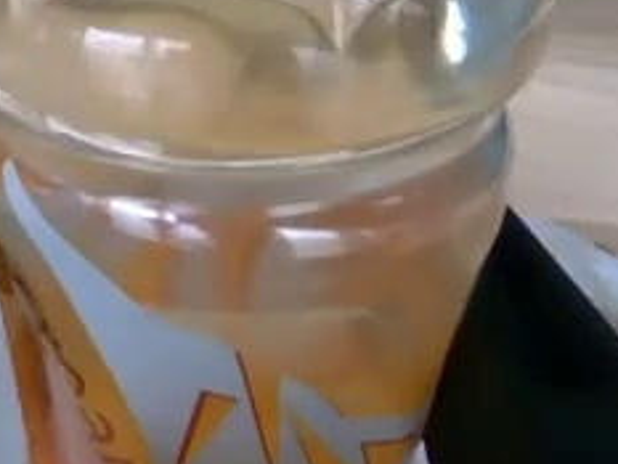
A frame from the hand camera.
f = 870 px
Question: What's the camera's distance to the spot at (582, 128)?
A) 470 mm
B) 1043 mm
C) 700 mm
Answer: A

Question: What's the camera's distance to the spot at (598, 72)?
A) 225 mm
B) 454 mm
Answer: B

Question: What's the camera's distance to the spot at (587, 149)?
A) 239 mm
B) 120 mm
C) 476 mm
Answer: C

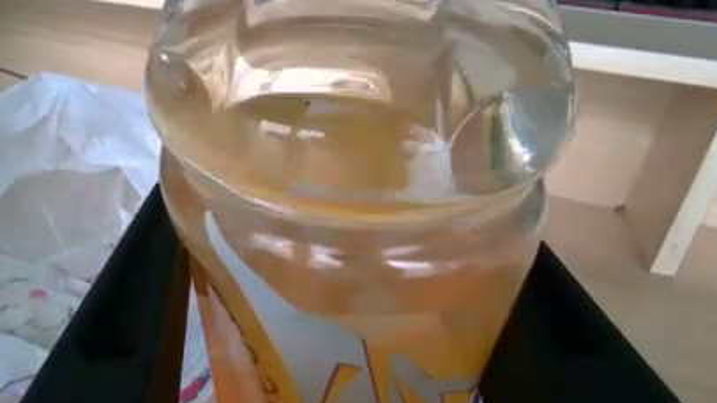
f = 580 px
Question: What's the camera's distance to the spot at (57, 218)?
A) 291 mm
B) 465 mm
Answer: B

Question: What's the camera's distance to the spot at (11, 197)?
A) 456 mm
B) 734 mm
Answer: A

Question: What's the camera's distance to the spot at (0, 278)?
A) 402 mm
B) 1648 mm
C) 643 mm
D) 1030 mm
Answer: A

